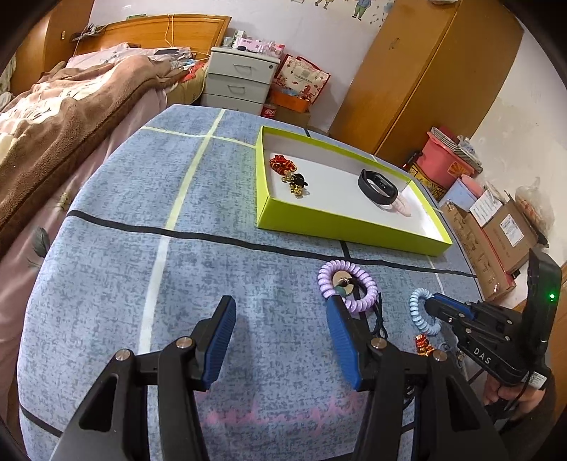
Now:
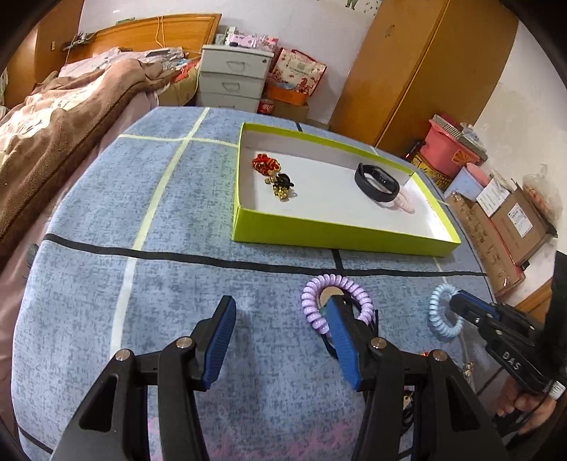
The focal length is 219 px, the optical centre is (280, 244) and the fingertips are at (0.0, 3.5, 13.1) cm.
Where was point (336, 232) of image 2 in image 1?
[346, 225]
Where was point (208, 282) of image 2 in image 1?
[238, 260]
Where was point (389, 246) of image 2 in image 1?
[389, 242]
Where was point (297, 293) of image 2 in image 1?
[314, 275]
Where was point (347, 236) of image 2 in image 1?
[354, 230]
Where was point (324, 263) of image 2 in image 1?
[334, 251]
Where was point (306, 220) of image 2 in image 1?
[322, 212]
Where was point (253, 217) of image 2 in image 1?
[279, 206]
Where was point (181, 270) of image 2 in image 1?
[213, 249]
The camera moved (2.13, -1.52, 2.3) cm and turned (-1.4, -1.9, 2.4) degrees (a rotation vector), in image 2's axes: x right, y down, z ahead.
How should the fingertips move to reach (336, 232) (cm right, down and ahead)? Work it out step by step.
Match in image 1: (346, 225)
Lens distortion: too large to triangulate
Depth ≈ 16.1 cm
Right of the camera ≈ 4.3 cm
Down from the camera ≈ -0.9 cm
Offset = (right, down, depth) − fingertips = (4.3, -0.9, 16.1) − (0.0, 3.5, 13.1) = (4.3, -4.4, 3.0) cm
Would closing now pinch that exact spot? no
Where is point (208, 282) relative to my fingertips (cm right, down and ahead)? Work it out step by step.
Match in image 1: (238, 260)
Lens distortion: small
With the camera's turn undone = (238, 260) rotated by (1.4, 1.9, -2.4) degrees = (246, 256)
Shift in x = 246 − 208 = 38 px
Pixels from centre = 246 − 280 = -34 px
Depth = (focal length × move right − pixels from centre × move ahead) / shift = (219 × 2.13 − (-34) × 2.3) / 38 = (466.47 − (-78.2)) / 38 = 544.67 / 38 = 14.3 cm
Right of the camera ≈ -4.9 cm
Down from the camera ≈ 2.7 cm
Offset = (right, down, depth) − fingertips = (-4.9, 2.7, 14.3) − (0.0, 3.5, 13.1) = (-4.9, -0.8, 1.2) cm
Would closing now pinch that exact spot? maybe
